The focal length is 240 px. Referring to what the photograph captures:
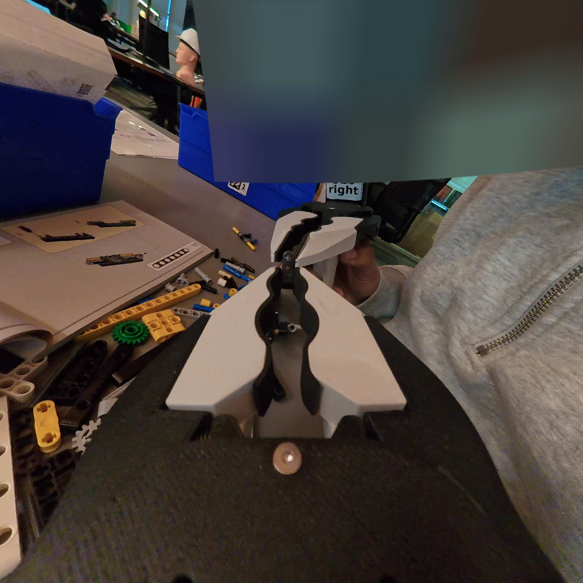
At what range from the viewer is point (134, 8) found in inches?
175.01

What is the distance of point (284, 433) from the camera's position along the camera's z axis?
172 millimetres

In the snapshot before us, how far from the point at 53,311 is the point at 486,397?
0.309 m

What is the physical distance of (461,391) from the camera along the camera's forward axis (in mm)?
206

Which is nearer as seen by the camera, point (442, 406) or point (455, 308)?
point (442, 406)

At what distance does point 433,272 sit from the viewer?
9.81 inches

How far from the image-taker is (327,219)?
229mm

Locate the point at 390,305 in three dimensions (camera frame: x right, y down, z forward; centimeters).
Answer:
(12.6, 1.8, 31.3)

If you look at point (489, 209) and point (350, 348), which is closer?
point (350, 348)

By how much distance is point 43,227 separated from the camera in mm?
213

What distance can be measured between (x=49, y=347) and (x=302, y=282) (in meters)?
0.146

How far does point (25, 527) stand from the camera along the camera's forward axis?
9.5 cm

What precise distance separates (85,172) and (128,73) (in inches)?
101.48

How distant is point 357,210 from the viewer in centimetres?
22.8

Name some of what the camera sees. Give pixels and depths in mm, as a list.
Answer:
- open instruction booklet (79, 271): 191 mm

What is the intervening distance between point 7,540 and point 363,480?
0.135m

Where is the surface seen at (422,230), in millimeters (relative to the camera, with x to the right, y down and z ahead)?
(2228, -1043, 4168)

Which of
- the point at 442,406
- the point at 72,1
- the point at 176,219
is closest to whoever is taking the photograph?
the point at 442,406
